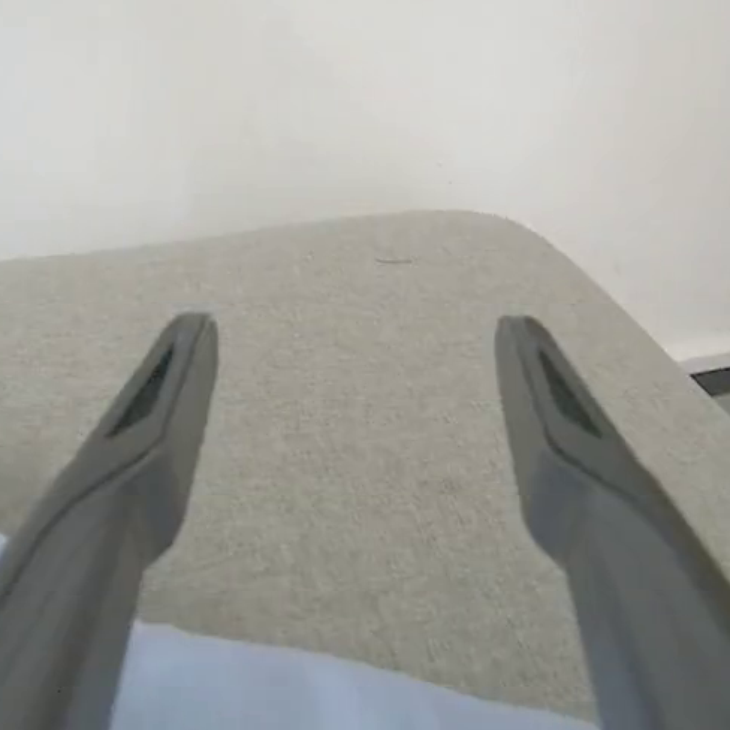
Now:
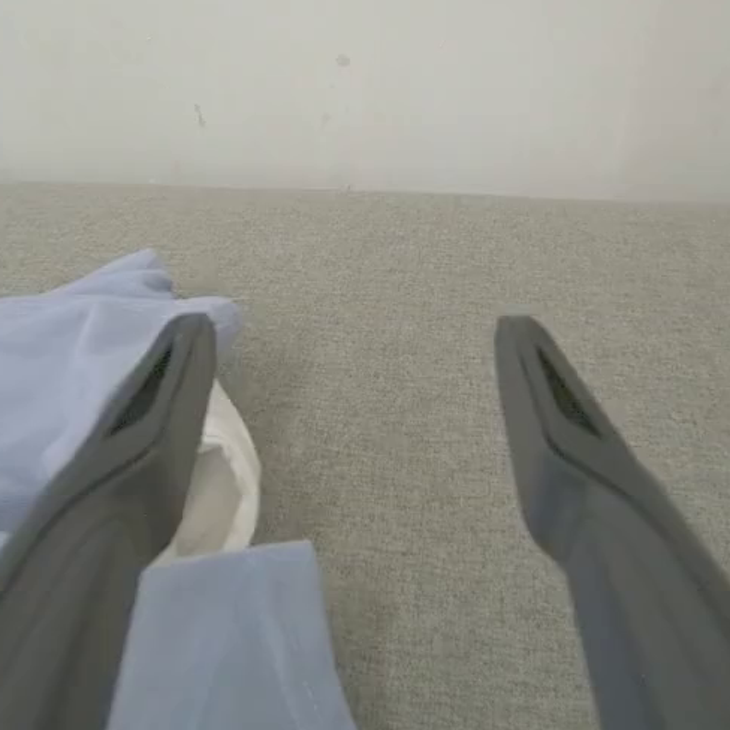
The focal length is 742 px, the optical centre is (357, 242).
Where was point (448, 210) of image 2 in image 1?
out of view
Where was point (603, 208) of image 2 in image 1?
[128, 254]
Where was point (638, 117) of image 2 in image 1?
[183, 159]
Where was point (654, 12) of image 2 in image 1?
[169, 59]
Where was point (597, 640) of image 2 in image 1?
on the gripper
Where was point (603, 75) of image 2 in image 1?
[138, 123]
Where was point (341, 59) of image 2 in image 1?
out of view
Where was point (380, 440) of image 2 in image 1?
out of view
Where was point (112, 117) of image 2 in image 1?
out of view
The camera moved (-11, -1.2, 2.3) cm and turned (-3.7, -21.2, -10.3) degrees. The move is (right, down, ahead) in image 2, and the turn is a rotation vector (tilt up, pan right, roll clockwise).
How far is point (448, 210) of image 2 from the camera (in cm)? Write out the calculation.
Match in image 1: out of view, so can't triangulate
Depth: about 43.9 cm
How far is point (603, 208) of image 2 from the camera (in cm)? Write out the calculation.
Match in image 1: (128, 254)
Lens distortion: small
Corrected for the turn = (128, 254) rotated by (3.7, 21.2, 10.3) degrees = (414, 191)
Disparity in x = 414 - 603 = -189 px
Pixels from centre = 414 - 357 = 57 px
Depth = (focal length * move right - pixels from centre * move ahead) / disparity = (742 * (-11) - 57 * 2.3) / (-189) = (-8162 - 131.1) / (-189) = -8293.1 / (-189) = 43.9 cm
